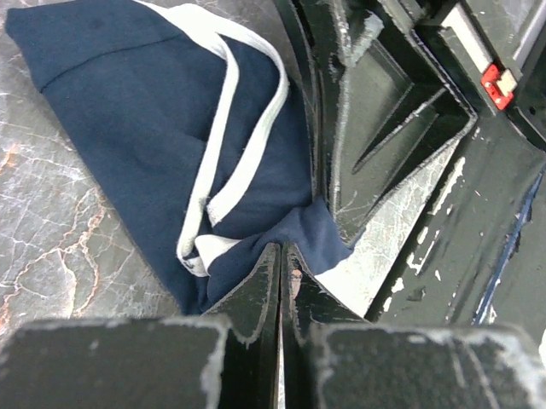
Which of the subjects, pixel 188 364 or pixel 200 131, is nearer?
pixel 188 364

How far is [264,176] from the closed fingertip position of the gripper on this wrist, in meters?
0.04

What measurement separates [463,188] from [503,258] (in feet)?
0.17

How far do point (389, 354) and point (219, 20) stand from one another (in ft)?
0.59

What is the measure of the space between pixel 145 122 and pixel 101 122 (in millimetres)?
17

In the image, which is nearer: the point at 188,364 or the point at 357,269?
the point at 188,364

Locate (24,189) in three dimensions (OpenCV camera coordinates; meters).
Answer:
(-0.098, -0.006, 0.148)

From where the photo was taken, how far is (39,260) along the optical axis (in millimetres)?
147

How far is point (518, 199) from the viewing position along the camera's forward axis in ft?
0.79

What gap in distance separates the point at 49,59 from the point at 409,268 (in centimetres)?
19.9

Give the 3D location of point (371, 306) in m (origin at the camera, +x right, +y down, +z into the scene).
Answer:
(0.053, 0.054, 0.194)

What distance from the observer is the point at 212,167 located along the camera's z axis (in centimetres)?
16.2

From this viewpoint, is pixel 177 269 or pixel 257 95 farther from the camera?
pixel 257 95

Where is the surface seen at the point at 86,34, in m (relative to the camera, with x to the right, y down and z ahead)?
(-0.077, -0.070, 0.154)

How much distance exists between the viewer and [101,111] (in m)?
0.15

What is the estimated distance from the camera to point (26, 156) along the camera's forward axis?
5.89 inches

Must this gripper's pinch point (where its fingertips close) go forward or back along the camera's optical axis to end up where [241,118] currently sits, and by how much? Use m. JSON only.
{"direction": "forward", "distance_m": 0.027}

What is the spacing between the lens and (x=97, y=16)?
6.18 inches

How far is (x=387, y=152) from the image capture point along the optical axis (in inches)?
6.17

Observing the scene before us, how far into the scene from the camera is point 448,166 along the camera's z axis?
225 mm

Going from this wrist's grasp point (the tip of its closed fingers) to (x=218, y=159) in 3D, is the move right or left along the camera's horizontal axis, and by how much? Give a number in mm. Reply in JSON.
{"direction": "left", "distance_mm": 28}

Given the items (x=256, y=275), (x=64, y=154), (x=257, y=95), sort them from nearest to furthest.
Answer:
(x=256, y=275) → (x=64, y=154) → (x=257, y=95)

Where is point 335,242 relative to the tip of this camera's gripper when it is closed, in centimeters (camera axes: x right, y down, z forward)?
(2.4, -0.2, 1.4)

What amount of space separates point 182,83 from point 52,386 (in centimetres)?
15.7

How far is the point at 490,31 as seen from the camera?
0.12 meters

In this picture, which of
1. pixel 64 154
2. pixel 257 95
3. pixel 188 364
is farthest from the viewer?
pixel 257 95

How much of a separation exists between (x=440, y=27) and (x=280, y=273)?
0.311 ft
